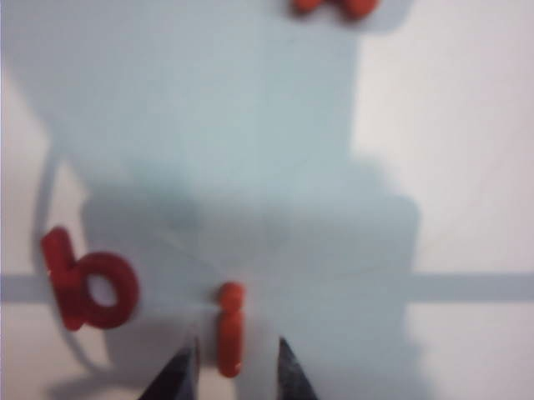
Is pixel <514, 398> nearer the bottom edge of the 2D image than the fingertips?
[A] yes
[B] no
A
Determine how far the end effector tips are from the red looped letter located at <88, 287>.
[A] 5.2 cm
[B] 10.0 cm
A
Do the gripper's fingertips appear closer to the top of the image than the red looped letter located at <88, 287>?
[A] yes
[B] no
B
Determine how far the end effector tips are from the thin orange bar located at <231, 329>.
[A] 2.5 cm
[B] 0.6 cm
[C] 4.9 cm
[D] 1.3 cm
A
